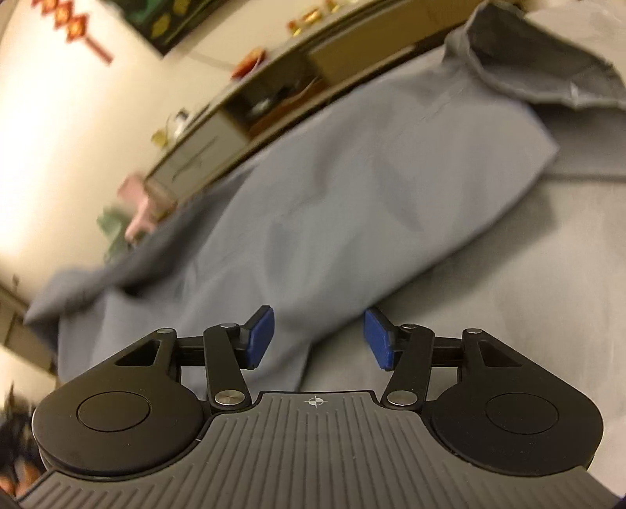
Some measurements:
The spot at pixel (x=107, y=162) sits 167 cm from the camera.
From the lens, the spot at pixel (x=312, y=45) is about 109 cm away.
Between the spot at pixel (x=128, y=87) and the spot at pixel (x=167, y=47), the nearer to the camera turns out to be the spot at pixel (x=167, y=47).
